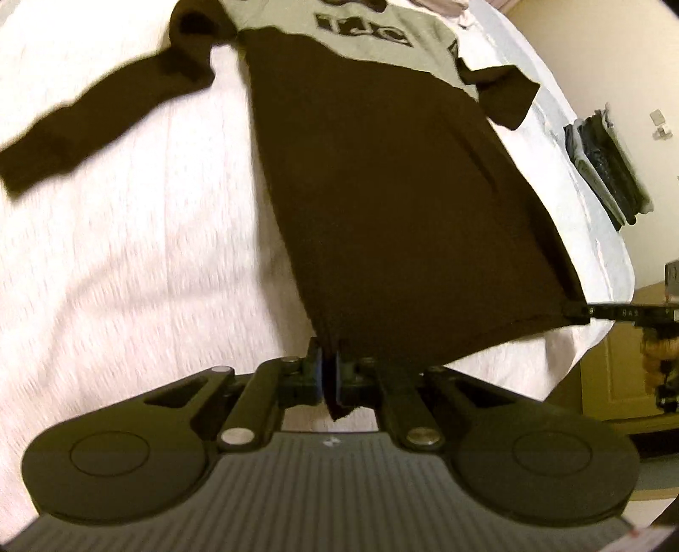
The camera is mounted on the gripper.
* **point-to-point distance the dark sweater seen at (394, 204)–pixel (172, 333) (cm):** 19.4
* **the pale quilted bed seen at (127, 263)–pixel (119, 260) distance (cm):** 0.7
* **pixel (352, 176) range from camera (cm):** 24.5
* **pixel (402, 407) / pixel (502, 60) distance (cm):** 98.4
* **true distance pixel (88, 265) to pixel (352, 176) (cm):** 20.9
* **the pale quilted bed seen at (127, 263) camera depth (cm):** 17.6
